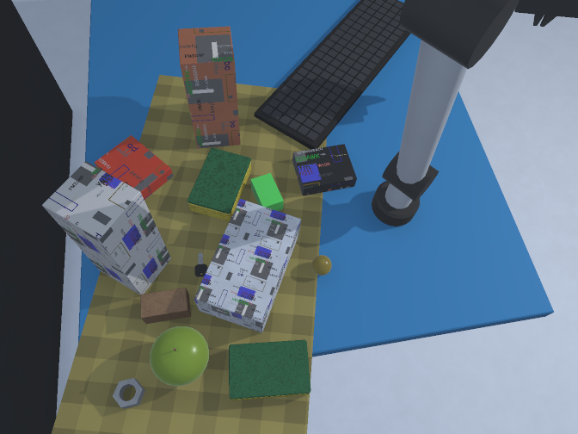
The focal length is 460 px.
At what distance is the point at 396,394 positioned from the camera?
1359 mm

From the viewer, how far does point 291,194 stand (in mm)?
759

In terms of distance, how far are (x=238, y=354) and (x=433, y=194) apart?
41.5 cm

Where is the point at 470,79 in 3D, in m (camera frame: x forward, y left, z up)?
(1.970, -0.786, 0.595)

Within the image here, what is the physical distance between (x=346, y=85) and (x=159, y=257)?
46.3cm

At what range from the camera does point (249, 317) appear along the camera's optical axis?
601 mm

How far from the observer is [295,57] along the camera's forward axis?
0.904 meters

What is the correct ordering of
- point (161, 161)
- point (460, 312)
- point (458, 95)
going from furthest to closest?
point (458, 95), point (161, 161), point (460, 312)

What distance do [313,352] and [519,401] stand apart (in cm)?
104.7

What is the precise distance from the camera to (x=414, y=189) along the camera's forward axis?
642mm

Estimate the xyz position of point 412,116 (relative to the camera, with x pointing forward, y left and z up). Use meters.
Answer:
(0.463, -0.126, 0.102)

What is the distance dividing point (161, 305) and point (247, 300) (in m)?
0.120

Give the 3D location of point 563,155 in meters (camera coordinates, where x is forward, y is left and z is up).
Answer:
(1.806, -1.101, 0.246)

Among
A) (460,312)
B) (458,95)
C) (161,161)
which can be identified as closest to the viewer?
(460,312)

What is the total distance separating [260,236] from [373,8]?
1.954 ft

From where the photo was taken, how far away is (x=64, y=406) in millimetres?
597

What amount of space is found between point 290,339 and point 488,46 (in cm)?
45.8

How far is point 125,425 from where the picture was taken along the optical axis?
0.590 m

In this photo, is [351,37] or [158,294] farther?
[351,37]

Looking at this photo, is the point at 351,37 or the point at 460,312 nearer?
the point at 460,312

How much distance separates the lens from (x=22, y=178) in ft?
4.179

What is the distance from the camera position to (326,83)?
33.57 inches

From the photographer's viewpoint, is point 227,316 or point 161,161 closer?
point 227,316
